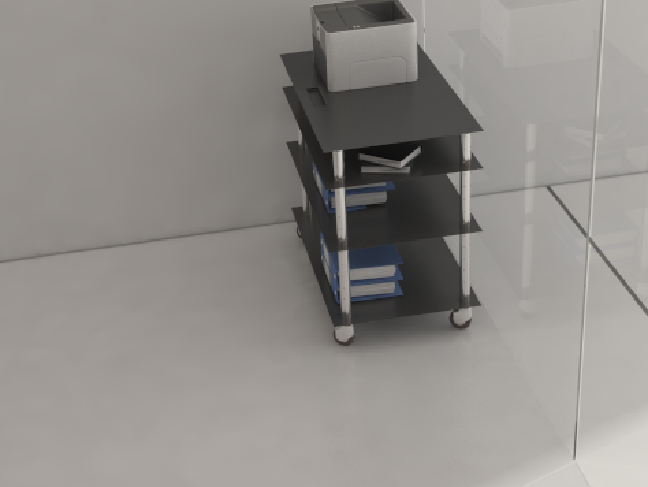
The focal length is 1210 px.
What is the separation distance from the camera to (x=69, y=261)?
5.34 meters

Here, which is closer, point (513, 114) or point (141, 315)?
point (513, 114)

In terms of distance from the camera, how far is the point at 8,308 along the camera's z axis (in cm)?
503

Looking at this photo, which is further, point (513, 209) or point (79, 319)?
point (79, 319)

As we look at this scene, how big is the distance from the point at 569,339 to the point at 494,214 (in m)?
0.78

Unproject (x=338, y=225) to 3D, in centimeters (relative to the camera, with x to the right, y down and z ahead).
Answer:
(5, -7, 439)

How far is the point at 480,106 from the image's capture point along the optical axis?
4.53 metres

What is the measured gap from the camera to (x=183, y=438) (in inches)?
166

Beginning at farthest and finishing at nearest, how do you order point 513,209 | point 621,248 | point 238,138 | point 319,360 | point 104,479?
point 238,138 → point 319,360 → point 513,209 → point 104,479 → point 621,248

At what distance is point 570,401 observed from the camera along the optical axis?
13.1ft

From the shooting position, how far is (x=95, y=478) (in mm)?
4058

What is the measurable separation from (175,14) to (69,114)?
24.7 inches

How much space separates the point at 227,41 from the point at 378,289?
1260 millimetres

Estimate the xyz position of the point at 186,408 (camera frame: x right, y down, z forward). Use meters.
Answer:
(-0.50, 0.60, 4.37)

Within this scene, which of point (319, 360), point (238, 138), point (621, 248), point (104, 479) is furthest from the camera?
point (238, 138)

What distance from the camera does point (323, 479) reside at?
400cm

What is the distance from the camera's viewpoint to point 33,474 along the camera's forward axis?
409 cm

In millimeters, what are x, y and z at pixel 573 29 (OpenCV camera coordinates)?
(703, -605, 3496)

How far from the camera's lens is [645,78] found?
3061mm

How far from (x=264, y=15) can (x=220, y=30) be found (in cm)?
19

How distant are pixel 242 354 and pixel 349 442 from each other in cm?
68

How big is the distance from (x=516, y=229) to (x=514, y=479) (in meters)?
0.88

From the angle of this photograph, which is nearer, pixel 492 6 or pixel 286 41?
pixel 492 6
